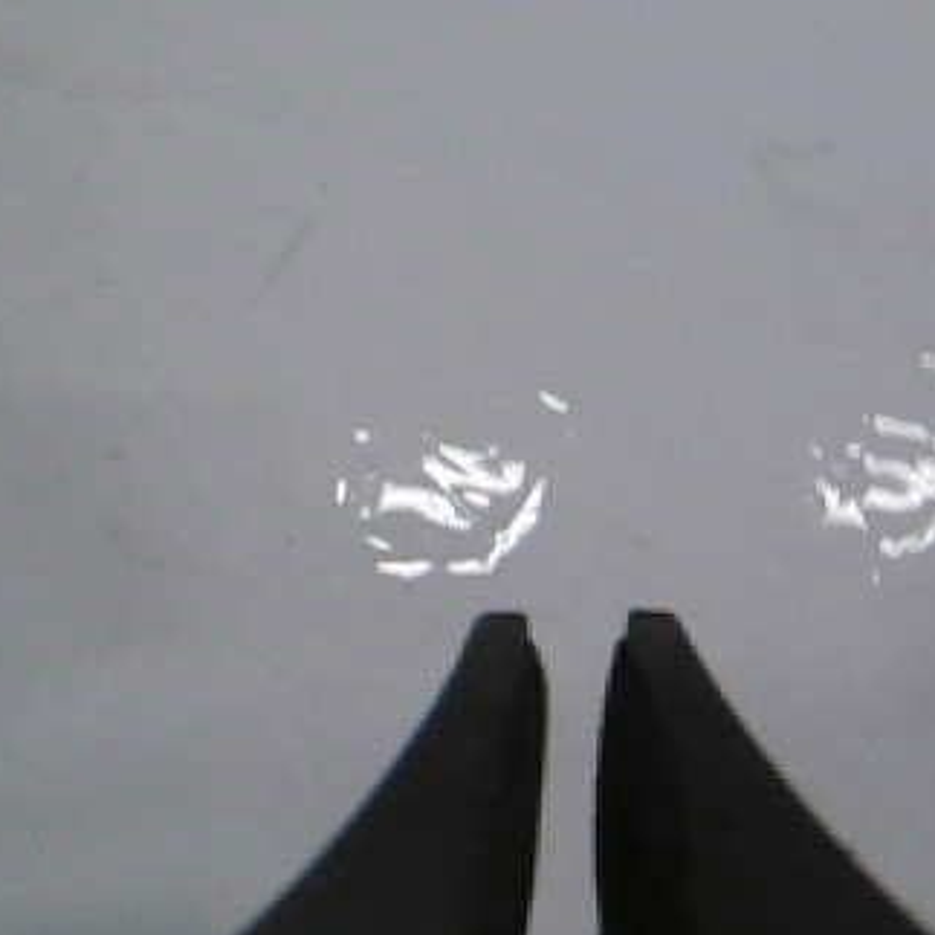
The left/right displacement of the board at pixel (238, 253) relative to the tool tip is two inches left.
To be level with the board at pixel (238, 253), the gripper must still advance five inches.
